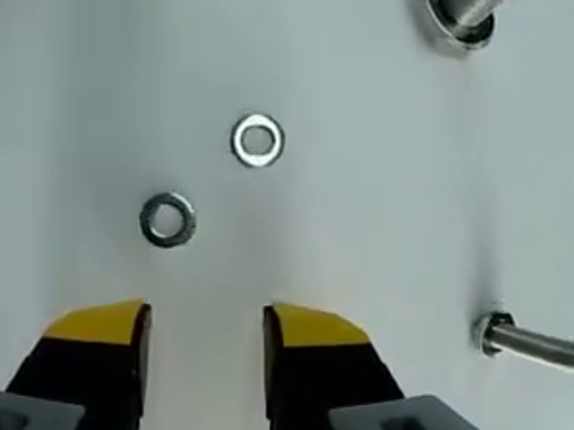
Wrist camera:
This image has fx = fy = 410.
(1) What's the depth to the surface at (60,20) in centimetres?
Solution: 12.9 cm.
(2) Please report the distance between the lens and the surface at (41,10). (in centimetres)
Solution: 12.7 cm.
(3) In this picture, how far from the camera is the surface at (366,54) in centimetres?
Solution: 14.9 cm.
